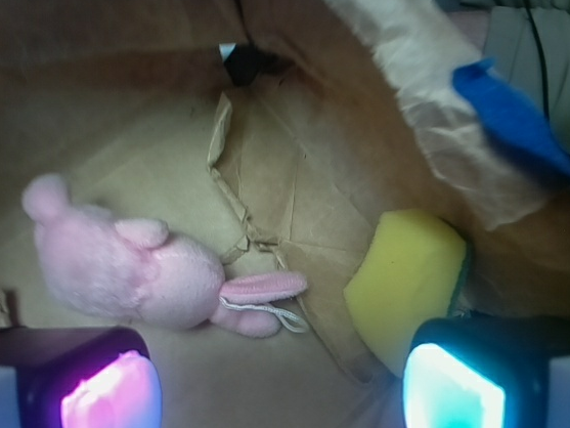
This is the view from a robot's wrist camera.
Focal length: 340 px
closest to cam between the spot at (356, 228) and the pink plush bunny located at (135, 272)?
Answer: The pink plush bunny located at (135, 272)
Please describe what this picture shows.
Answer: A pink plush toy and a yellow sponge lie on creased brown paper, with two glowing gripper fingers at the bottom of the view.
How far is the green sponge located at (408, 276) from where the picture was taken? Measure in centimetres.
Answer: 12.1cm
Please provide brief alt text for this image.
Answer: Plush toy and sponge on brown paper
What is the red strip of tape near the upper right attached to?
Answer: The strip near the upper right is blue rather than red, and it is attached to the edge of the crumpled paper.
